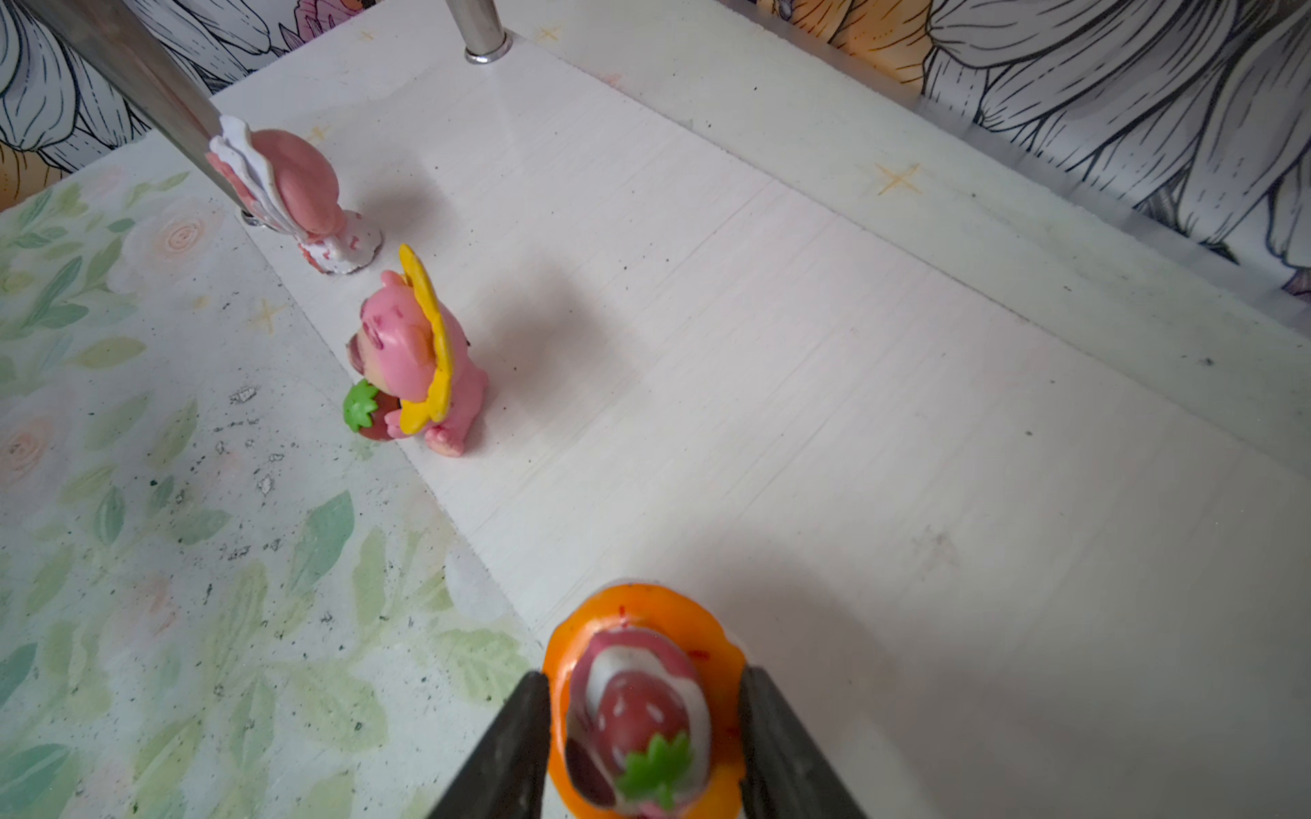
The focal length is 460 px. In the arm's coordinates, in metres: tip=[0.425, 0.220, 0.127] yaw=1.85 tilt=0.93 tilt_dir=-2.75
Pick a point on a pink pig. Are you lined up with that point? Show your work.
Pink pig: pixel (393, 356)
Going straight down, the gripper lands at: (637, 696)
Offset right in the picture ~ -0.074 m
Offset up in the picture ~ 0.086 m
Picture right, in the arm's axes = (cos(yaw), sin(yaw)) = (cos(1.85), sin(1.85)) = (-0.276, 0.961)
Picture up, in the arm's axes = (-sin(yaw), cos(yaw)) = (-0.961, -0.276)
Move = offset right * picture right + offset up * picture up = -0.074 * (-0.276, 0.961) + 0.086 * (-0.961, -0.276) = (-0.062, -0.095) m
Target = tip + move = (0.425, 0.220) + (-0.062, -0.095) = (0.363, 0.125) m
Distance to move = sqrt((-0.062)**2 + (-0.095)**2) = 0.113 m
Lined up (within 0.02 m)? 0.113 >= 0.02, so no
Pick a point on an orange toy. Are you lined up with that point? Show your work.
Orange toy: pixel (657, 609)
Going straight down, the gripper lands at: (637, 696)
Offset right in the picture ~ 0.005 m
Offset up in the picture ~ 0.016 m
Picture right, in the arm's axes = (cos(yaw), sin(yaw)) = (cos(1.85), sin(1.85)) = (-0.276, 0.961)
Picture up, in the arm's axes = (-sin(yaw), cos(yaw)) = (-0.961, -0.276)
Move = offset right * picture right + offset up * picture up = 0.005 * (-0.276, 0.961) + 0.016 * (-0.961, -0.276) = (-0.017, 0.000) m
Target = tip + move = (0.425, 0.220) + (-0.017, 0.000) = (0.408, 0.220) m
Distance to move = sqrt((-0.017)**2 + 0.000**2) = 0.017 m
Lined up (within 0.02 m)? 0.017 < 0.02, so yes
